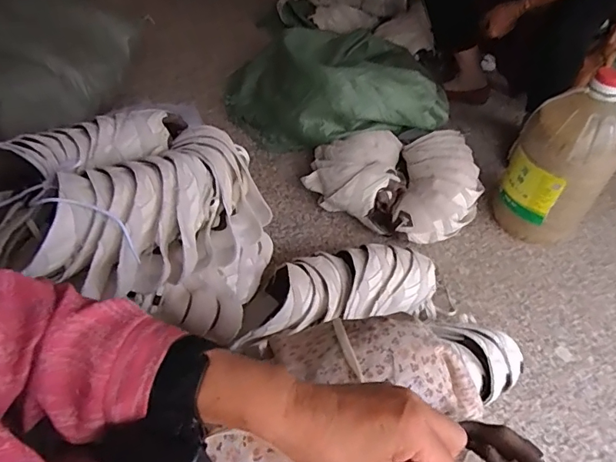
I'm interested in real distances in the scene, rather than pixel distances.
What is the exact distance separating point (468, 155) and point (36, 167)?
0.91 m

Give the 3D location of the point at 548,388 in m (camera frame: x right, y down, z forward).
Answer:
(0.456, 0.298, 0.892)

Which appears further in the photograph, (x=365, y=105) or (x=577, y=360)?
(x=365, y=105)

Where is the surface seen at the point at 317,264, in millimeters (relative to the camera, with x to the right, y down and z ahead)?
(18, 62, 889)

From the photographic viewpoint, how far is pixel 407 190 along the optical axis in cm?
109.4

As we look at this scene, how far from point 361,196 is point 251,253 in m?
0.33

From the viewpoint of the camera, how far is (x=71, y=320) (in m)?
0.30

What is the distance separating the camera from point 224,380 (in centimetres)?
29.9

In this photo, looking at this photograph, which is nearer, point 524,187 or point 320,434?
point 320,434

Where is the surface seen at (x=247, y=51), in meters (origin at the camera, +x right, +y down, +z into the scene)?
(-0.227, -0.676, 1.727)

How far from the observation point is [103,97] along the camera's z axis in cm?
131.9

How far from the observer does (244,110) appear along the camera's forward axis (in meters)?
1.31

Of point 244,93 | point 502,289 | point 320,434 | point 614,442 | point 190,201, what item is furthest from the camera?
point 244,93

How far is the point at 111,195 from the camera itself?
2.007 ft

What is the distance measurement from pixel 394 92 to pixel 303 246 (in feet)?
1.41

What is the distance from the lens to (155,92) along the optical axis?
4.479ft

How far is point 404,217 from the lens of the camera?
3.428ft

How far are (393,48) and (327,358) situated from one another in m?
1.31

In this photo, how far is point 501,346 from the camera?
2.593 feet

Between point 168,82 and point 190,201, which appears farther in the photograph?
point 168,82

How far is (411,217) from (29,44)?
38.07 inches

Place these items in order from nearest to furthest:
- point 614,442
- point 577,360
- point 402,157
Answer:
point 614,442
point 577,360
point 402,157

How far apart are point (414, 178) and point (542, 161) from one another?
0.28 meters
